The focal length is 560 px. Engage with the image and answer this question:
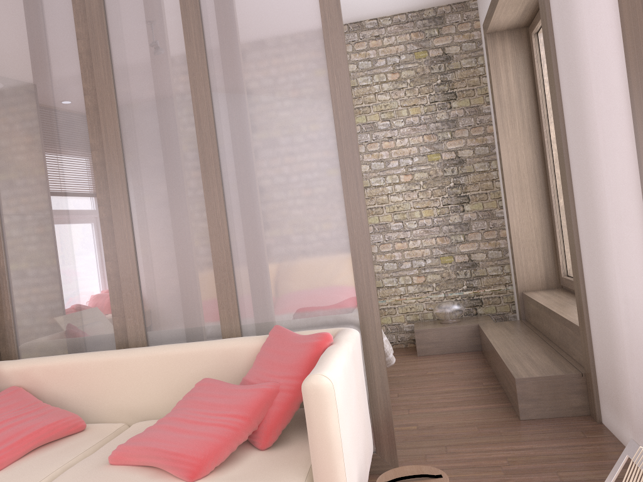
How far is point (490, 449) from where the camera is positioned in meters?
2.81

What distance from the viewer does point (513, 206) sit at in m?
4.86

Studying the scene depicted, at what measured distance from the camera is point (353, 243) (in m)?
2.68

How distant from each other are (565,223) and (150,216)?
3.24 meters

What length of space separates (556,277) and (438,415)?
81.8 inches

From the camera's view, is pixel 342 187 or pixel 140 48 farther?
pixel 140 48

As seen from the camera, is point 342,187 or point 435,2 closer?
point 342,187

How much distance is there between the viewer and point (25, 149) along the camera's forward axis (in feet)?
10.1

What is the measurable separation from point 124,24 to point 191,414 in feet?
6.71

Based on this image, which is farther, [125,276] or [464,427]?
[464,427]

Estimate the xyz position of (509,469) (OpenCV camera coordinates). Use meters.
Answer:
(0.87, 1.05, 2.57)

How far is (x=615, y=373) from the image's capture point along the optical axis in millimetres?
2656

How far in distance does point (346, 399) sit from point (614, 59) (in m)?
1.82

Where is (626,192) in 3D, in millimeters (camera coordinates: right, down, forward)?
(1317, -207, 2401)

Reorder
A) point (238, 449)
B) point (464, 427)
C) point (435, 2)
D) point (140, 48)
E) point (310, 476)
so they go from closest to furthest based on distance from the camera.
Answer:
1. point (310, 476)
2. point (238, 449)
3. point (140, 48)
4. point (464, 427)
5. point (435, 2)

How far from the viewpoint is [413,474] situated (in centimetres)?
187

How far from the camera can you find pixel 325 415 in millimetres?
1666

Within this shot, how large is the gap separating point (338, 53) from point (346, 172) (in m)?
0.57

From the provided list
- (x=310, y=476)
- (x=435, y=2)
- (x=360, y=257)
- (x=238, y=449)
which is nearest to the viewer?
(x=310, y=476)

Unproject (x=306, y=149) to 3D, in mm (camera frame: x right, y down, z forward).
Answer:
(-75, -447, 2723)

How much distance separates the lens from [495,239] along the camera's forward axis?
17.4 feet

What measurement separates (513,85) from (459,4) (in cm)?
108

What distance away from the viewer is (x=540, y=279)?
4838mm
